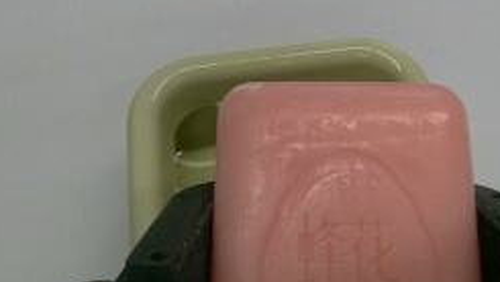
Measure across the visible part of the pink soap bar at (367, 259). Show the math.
Real size ≈ 4.8 cm
Edge pixels: (213, 259), (476, 259)
Size in pixels = 476 - 213 = 263 px
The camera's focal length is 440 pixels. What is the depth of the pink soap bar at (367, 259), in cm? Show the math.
Depth = focal length * real size / size in pixels = 440 * 4.8 / 263 = 8.0 cm
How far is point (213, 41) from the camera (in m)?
0.169
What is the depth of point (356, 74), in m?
0.134
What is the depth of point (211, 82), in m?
0.128
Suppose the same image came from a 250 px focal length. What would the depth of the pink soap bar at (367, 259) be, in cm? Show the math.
Depth = focal length * real size / size in pixels = 250 * 4.8 / 263 = 4.6 cm
